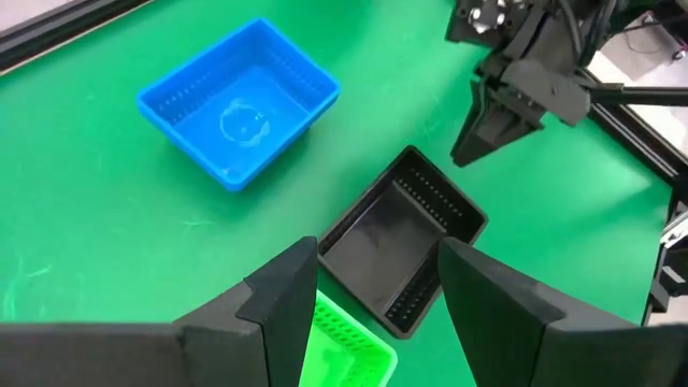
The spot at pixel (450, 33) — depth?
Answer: 10.9in
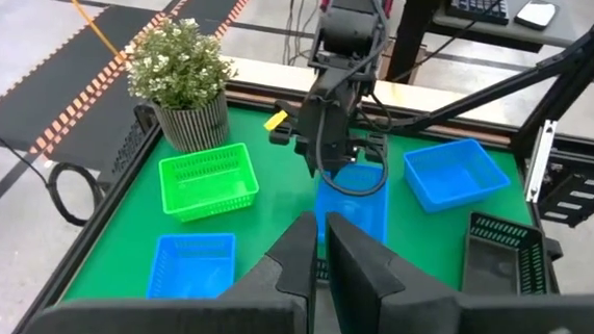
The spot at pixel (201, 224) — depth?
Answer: 22.3in
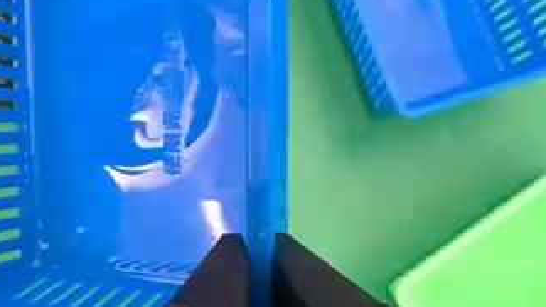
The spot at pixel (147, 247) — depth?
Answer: 6.6in
